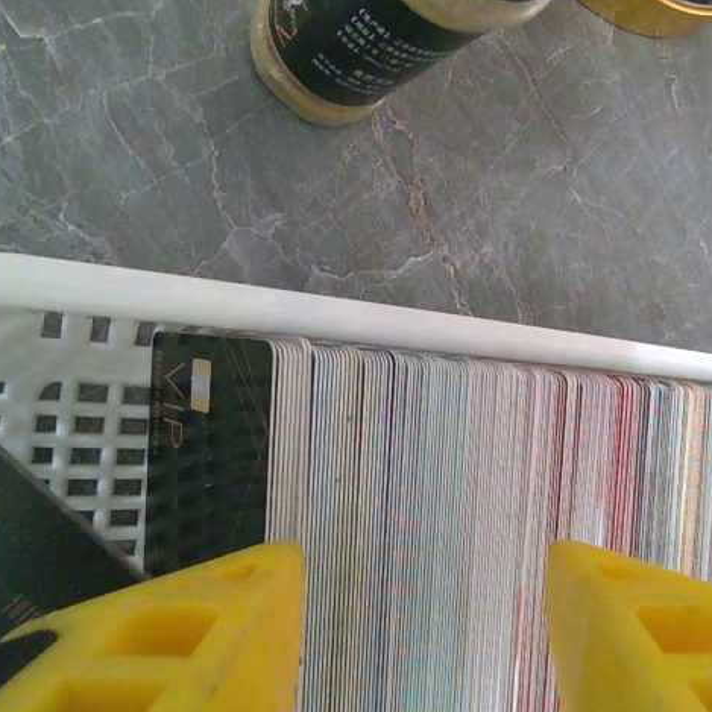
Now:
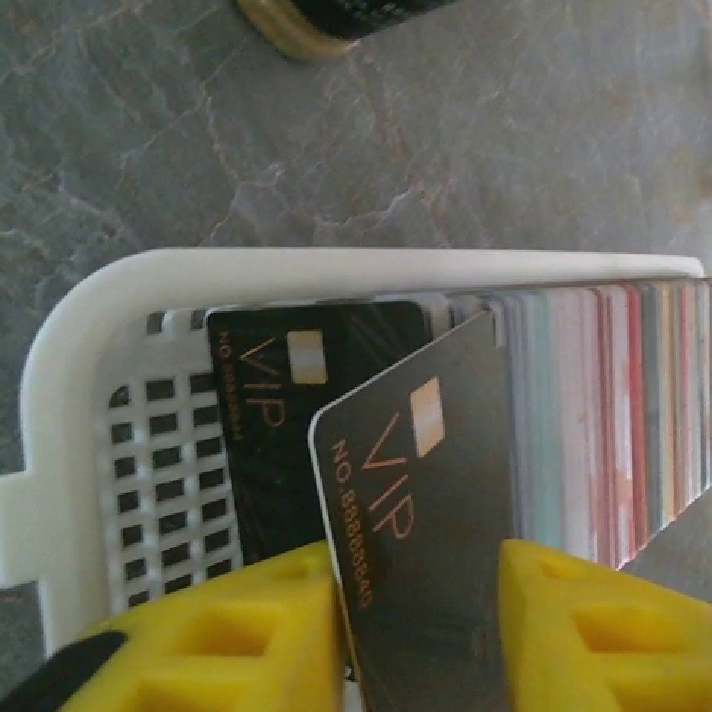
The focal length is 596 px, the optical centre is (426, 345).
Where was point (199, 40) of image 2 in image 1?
[216, 103]
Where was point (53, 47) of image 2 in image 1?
[79, 105]
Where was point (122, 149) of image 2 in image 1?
[123, 189]
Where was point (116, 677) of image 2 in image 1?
on the gripper
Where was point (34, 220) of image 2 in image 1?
[32, 239]
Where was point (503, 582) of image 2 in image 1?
on the gripper
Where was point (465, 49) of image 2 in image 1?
[523, 121]
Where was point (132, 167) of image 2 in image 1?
[130, 205]
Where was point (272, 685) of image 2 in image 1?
on the gripper
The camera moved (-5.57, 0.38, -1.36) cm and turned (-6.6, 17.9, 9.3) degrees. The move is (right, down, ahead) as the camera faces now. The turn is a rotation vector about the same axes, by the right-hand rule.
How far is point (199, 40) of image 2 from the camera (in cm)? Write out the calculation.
In image 1: (216, 103)
Lens distortion: small
Without the rotation = (216, 103) rotated by (6.6, -17.9, -9.3) degrees = (-107, 24)
Parallax in x = -107 - 199 = -306 px
Pixels from centre = -107 - 426 = -533 px
Depth = (focal length · move right - pixels from centre · move ahead) / parallax = (596 · (-5.57) - (-533) · (-1.36)) / (-306) = (-3319.72 - 724.88) / (-306) = -4044.6 / (-306) = 13.2 cm
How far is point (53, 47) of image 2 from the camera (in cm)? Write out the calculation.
In image 1: (79, 105)
Lens distortion: small
Without the rotation = (79, 105) rotated by (6.6, -17.9, -9.3) degrees = (-337, 30)
Parallax in x = -337 - 53 = -390 px
Pixels from centre = -337 - 426 = -763 px
Depth = (focal length · move right - pixels from centre · move ahead) / parallax = (596 · (-5.57) - (-763) · (-1.36)) / (-390) = (-3319.72 - 1037.68) / (-390) = -4357.4 / (-390) = 11.2 cm
